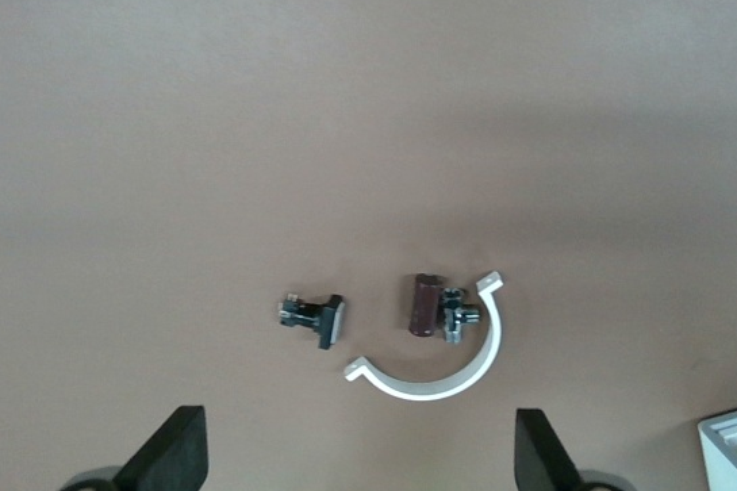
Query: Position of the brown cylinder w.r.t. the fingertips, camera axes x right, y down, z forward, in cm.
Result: [4.4, -1.7, 37.0]
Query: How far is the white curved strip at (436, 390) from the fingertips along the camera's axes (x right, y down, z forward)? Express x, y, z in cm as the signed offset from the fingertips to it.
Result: [5.8, 10.6, 42.2]
